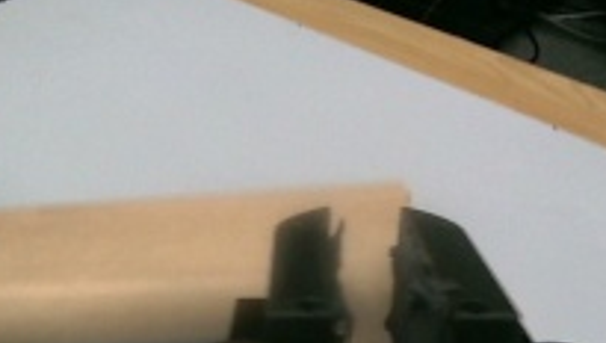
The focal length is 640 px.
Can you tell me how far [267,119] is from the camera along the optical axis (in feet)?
1.263

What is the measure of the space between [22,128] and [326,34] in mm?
243

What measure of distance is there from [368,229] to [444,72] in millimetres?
374

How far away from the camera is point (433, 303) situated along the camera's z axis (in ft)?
0.264

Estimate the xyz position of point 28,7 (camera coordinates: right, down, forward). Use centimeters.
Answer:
(-21.2, -12.5, 50.7)

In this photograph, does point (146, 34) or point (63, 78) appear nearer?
point (63, 78)

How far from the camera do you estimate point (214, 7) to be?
506 millimetres

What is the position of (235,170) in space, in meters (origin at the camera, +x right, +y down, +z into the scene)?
(-0.036, 0.000, 0.347)

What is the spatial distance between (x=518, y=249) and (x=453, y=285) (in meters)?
0.234

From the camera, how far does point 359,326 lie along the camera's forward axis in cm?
11.5

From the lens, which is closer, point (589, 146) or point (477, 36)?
point (589, 146)

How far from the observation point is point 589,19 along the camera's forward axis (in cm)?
188.3

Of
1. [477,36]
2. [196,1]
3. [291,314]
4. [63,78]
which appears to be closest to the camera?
[291,314]

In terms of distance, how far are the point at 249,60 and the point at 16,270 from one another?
1.091ft

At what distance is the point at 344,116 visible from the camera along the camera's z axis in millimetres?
387

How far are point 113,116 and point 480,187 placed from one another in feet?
0.704

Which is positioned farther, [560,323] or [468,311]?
[560,323]

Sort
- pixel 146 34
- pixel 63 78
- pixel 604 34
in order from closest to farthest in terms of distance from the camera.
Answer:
1. pixel 63 78
2. pixel 146 34
3. pixel 604 34

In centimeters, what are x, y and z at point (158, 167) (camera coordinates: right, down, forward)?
(-7.8, -0.2, 34.8)

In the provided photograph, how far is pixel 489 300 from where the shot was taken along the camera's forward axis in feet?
0.255

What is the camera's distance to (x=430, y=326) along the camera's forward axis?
8.0cm

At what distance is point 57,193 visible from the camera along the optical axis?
0.330 m

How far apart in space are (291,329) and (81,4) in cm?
49.1
